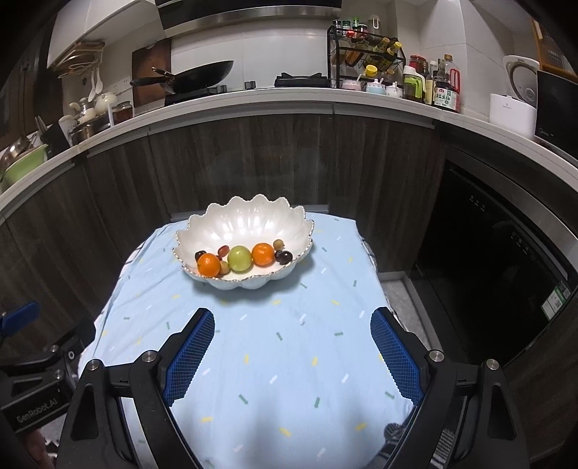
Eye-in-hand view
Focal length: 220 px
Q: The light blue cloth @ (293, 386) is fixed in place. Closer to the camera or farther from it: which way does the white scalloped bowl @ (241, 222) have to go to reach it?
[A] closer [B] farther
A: [A] closer
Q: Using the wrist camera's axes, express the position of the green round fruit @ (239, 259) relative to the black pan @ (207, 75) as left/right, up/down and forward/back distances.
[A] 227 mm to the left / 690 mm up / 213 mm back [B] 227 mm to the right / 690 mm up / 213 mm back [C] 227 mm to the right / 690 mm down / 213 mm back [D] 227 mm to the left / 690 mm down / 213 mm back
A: [C] 227 mm to the right / 690 mm down / 213 mm back
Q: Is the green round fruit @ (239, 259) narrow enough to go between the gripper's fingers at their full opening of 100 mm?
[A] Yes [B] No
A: [A] Yes
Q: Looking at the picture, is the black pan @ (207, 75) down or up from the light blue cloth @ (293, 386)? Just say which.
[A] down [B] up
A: [B] up
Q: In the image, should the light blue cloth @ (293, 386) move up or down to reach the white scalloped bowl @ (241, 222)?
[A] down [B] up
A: [B] up
